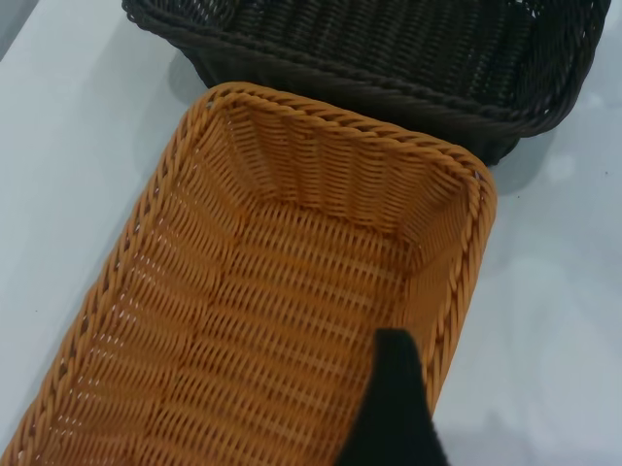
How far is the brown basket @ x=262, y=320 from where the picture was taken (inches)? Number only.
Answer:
16.1
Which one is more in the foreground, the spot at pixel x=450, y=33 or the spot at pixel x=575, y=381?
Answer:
spot at pixel x=575, y=381
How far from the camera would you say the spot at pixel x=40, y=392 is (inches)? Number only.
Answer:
12.5
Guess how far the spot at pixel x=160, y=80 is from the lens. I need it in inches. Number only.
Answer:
20.8
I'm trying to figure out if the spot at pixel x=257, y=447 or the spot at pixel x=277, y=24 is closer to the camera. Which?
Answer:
spot at pixel x=257, y=447
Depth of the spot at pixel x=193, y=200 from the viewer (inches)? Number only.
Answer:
15.1
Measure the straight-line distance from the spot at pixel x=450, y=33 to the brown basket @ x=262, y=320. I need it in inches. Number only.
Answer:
11.4
